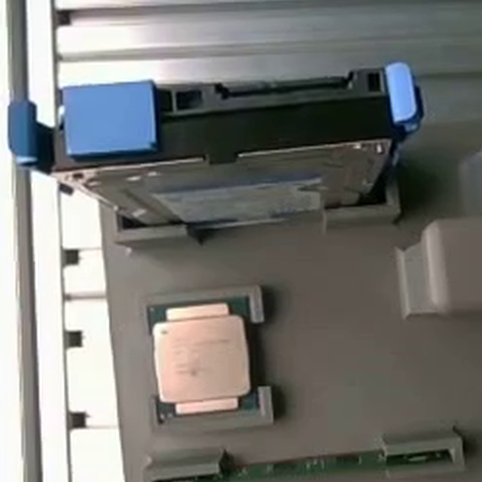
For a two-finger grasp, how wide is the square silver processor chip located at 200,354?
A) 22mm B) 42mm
B) 42mm
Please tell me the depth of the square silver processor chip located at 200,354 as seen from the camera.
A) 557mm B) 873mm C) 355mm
C) 355mm
